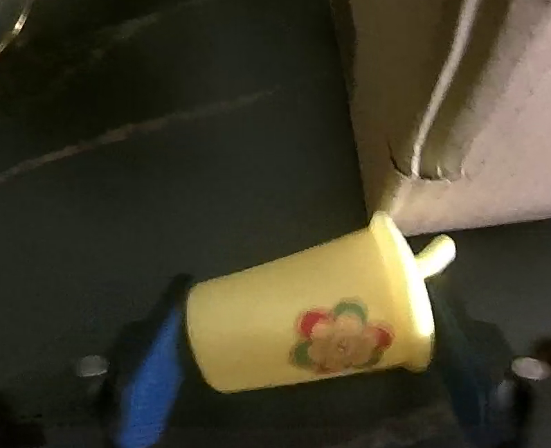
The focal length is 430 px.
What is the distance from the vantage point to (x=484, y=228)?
135 mm

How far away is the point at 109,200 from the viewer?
0.15 meters

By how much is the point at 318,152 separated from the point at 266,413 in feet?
0.30

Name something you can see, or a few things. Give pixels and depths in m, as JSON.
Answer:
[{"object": "dark table", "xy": [66, 176], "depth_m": 0.160}, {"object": "yellow toy cup", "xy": [309, 328], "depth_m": 0.094}]

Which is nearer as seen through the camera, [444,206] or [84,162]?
[444,206]

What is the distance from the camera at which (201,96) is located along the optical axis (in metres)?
0.17

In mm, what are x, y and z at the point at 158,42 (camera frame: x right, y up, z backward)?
(-58, 85, -187)

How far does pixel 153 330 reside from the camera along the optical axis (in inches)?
3.76

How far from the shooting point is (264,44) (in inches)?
7.04

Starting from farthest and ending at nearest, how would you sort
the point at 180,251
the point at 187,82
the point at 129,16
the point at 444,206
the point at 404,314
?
the point at 129,16 > the point at 187,82 > the point at 180,251 > the point at 444,206 > the point at 404,314

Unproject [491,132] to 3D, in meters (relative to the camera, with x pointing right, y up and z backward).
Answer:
(0.043, 0.017, -0.076)

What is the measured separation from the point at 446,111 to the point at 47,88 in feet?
0.62

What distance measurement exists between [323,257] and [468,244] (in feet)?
0.21

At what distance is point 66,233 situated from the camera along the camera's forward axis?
0.15 meters

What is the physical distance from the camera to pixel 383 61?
0.09 metres

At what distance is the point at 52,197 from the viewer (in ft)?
0.51

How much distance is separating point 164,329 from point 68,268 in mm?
69

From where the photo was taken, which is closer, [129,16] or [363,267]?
[363,267]
